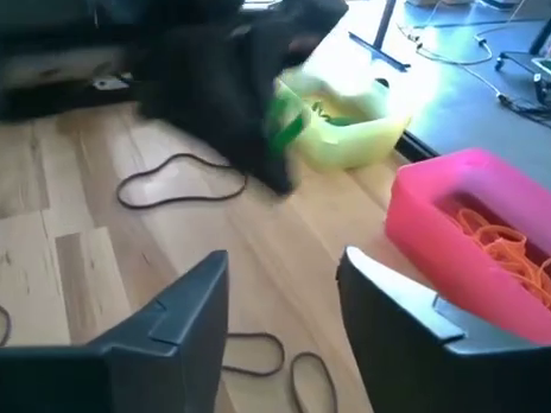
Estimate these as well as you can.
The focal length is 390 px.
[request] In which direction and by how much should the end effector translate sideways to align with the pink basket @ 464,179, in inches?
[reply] 8.4 inches right
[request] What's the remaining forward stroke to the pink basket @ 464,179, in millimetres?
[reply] About 289 millimetres
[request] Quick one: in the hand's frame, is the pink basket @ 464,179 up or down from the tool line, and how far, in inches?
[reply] 2.6 inches down
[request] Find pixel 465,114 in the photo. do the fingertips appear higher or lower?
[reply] Lower
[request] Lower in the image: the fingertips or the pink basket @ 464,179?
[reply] The fingertips
